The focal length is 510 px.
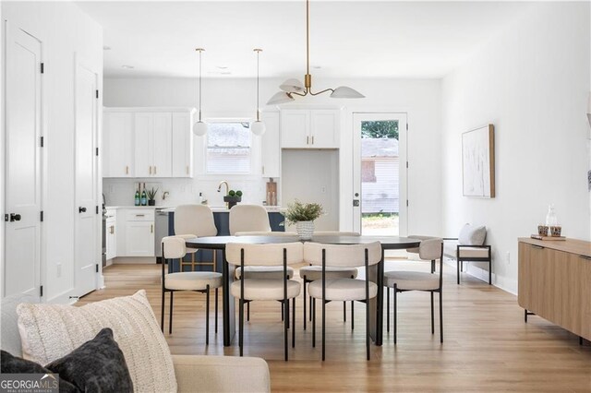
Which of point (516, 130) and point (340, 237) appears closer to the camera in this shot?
point (340, 237)

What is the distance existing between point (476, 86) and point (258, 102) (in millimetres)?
3613

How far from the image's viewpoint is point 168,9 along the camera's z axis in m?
5.48

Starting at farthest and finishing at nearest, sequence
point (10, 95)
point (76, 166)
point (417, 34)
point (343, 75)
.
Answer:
1. point (343, 75)
2. point (417, 34)
3. point (76, 166)
4. point (10, 95)

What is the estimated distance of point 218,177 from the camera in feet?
28.6

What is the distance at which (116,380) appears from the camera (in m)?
1.26

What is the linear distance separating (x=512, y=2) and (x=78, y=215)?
16.7 ft

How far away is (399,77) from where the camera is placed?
8.74 m

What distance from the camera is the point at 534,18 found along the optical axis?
5.37 meters

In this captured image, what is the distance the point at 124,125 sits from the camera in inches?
332

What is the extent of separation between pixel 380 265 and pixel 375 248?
1.42 ft

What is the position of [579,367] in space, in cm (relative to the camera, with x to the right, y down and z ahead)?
(184, 111, 328)

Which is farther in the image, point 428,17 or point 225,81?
point 225,81

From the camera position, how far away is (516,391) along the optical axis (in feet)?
9.41

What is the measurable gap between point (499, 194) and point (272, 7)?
350 cm

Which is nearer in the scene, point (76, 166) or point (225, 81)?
point (76, 166)

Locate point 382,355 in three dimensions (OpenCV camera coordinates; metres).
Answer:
(0.61, 1.11, 3.54)

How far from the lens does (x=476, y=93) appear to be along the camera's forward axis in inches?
278

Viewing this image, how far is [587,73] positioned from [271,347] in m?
3.54

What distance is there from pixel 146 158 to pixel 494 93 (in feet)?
17.9

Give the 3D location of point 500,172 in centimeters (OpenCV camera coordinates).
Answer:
(252, -30, 620)

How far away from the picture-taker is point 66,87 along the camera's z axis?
5160 mm

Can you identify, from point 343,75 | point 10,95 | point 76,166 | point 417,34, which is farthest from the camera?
point 343,75
